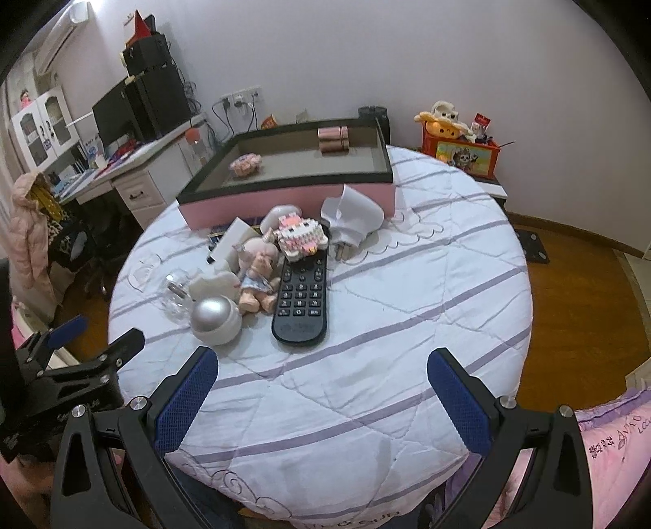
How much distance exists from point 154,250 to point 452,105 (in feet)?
3.46

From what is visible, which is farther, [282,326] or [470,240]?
[470,240]

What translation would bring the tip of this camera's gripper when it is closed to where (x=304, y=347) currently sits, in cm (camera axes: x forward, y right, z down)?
(6.7, -1.4, 1.8)

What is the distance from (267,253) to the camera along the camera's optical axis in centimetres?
23.1

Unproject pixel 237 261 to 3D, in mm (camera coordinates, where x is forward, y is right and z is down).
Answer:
(243, -84, -18)

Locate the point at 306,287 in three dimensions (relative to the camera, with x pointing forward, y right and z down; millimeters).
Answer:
(220, -12, 8)

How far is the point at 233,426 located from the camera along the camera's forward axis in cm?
15.8

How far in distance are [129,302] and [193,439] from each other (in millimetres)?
206

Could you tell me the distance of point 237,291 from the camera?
21.5cm

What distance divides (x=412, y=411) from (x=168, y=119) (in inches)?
55.00

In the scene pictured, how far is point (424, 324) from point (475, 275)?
0.08 m

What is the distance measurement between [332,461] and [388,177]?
0.855 ft

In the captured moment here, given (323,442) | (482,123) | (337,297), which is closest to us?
(323,442)

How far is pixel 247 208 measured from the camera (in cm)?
29.2

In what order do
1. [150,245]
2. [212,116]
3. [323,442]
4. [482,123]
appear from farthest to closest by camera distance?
[212,116]
[482,123]
[150,245]
[323,442]

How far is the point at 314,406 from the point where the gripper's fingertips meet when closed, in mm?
65

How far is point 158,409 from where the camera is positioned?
61 millimetres

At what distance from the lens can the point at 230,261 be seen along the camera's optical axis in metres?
0.24

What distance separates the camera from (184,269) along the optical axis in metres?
0.28

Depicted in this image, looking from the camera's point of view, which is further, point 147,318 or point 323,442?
point 147,318

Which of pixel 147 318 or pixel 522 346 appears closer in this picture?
pixel 522 346

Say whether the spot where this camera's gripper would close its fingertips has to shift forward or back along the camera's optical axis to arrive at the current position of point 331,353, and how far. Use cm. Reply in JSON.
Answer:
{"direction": "forward", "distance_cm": 6.0}

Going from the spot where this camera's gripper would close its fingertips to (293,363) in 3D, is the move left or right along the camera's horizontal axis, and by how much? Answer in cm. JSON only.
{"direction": "left", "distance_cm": 2.3}

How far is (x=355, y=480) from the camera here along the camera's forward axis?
127mm

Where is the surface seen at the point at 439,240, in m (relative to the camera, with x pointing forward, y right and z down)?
(0.247, 0.128, -0.042)

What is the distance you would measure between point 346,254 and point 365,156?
23.8 cm

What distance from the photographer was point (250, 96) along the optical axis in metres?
0.98
